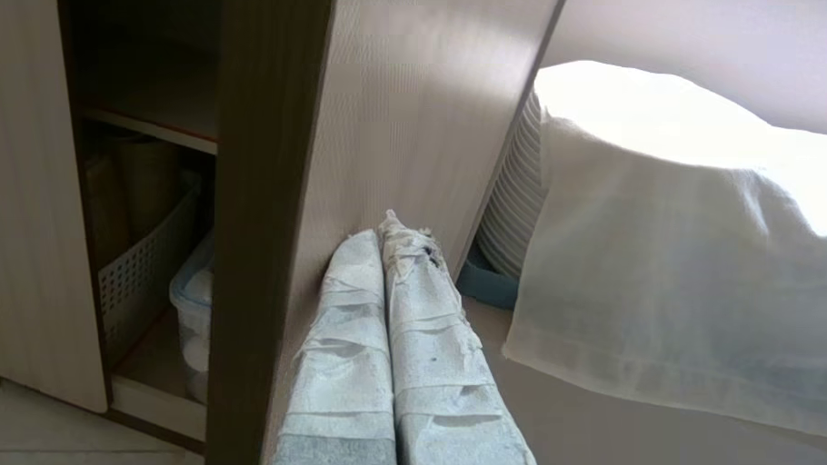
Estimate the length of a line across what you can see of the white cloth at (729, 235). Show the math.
True span: about 32.8 cm
Opposite edges: (696, 409), (753, 116)
Apparent span = sqrt((753 - 696)^2 + (409 - 116)^2) = 298 px
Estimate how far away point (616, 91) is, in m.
0.64
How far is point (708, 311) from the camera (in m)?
0.58
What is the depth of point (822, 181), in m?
0.59
